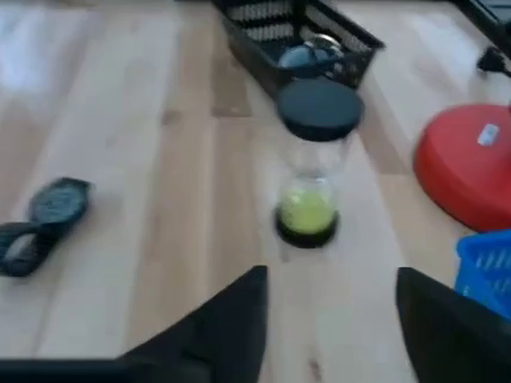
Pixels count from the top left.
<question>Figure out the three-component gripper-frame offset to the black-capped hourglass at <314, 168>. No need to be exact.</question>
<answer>left 0 cm, then up 0 cm, then forward 12 cm</answer>
